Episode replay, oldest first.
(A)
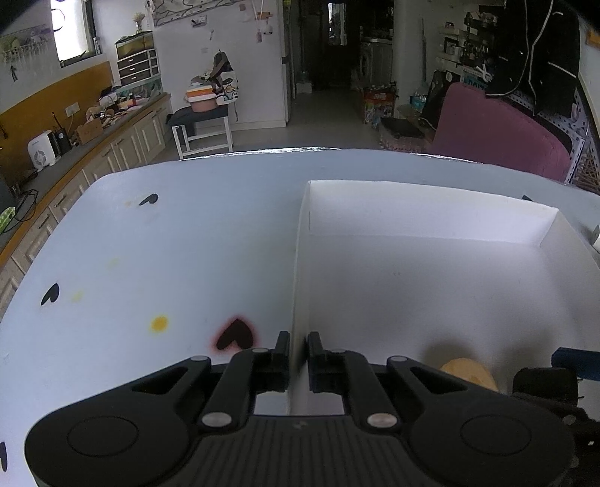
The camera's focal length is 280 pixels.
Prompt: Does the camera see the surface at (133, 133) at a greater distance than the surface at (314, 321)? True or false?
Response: true

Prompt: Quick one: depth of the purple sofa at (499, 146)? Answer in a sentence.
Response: The purple sofa at (499, 146) sits about 71.8 centimeters away.

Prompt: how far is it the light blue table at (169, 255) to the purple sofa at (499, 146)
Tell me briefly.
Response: 103.7 centimeters or so.

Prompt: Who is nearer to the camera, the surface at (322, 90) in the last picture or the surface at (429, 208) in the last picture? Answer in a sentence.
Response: It looks like the surface at (429, 208) in the last picture is nearer.

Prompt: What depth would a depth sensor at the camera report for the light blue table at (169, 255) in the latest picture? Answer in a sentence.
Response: I'd say 23.2 centimeters.

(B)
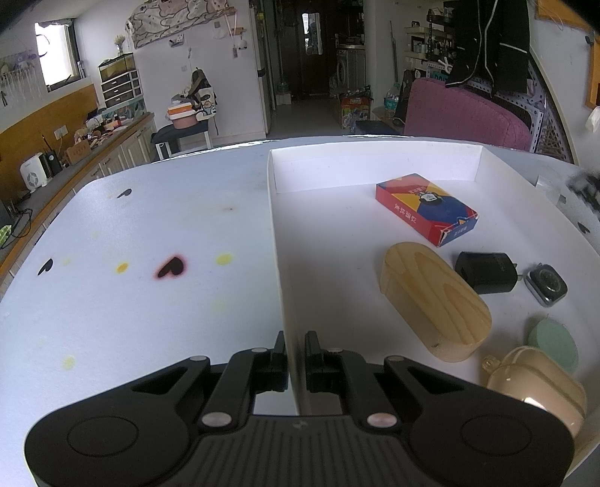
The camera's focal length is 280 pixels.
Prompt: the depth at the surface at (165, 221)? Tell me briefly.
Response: 28.1 centimeters, roughly.

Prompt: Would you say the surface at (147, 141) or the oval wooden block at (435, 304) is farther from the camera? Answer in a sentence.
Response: The farther one is the surface at (147, 141).

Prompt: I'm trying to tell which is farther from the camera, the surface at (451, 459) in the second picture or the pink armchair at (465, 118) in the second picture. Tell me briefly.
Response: The pink armchair at (465, 118) in the second picture.

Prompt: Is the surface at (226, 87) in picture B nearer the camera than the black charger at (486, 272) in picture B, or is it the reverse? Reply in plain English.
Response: The black charger at (486, 272) in picture B, by the look of it.

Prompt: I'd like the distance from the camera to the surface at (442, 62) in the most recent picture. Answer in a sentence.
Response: I'd estimate 94.5 centimeters.

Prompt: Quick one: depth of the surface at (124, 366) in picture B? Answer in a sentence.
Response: I'd estimate 16.3 centimeters.

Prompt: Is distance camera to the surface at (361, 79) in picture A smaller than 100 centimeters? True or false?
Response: false

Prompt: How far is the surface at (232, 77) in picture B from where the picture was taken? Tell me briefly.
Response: 200.2 centimeters or so.

